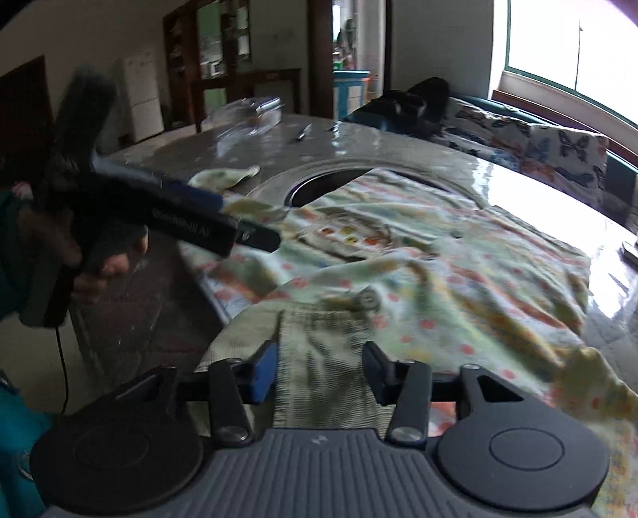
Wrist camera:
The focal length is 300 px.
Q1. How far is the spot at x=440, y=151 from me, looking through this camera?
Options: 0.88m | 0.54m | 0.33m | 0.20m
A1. 0.54m

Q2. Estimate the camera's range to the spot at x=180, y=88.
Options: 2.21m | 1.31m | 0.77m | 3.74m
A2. 3.74m

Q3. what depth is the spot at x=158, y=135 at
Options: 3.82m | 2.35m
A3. 3.82m

